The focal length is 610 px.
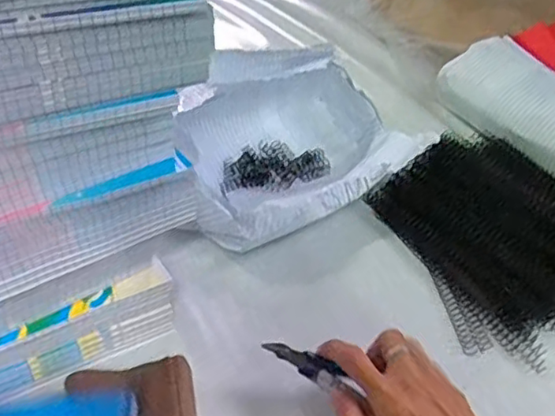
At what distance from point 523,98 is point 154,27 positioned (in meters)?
0.53

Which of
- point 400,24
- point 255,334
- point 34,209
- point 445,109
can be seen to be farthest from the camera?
point 400,24

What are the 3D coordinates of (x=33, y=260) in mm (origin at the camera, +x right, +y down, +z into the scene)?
(-154, 33, 385)

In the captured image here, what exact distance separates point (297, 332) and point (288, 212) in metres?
0.11

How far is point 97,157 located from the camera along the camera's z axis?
37.4 cm

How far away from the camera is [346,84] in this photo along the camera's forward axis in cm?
72.9

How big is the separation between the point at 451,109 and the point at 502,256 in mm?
302

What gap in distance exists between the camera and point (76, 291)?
0.45 meters

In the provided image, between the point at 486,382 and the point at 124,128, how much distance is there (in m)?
0.36

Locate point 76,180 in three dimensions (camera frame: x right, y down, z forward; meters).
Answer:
(-0.123, -0.017, 0.374)

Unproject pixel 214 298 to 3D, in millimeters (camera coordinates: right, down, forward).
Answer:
(-57, 82, 552)

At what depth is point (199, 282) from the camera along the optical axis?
1.858 ft

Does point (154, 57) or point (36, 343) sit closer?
point (154, 57)

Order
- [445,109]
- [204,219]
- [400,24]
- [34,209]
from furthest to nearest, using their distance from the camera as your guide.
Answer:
[400,24] > [445,109] > [204,219] > [34,209]

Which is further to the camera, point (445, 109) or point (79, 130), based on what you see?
point (445, 109)

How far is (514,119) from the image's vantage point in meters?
0.73

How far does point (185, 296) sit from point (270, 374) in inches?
4.44

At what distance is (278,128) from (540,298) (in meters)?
0.35

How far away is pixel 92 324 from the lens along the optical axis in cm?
46.6

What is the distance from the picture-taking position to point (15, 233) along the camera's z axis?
365 mm

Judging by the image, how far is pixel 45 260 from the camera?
391 millimetres

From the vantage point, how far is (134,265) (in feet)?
1.57

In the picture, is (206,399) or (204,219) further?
(204,219)
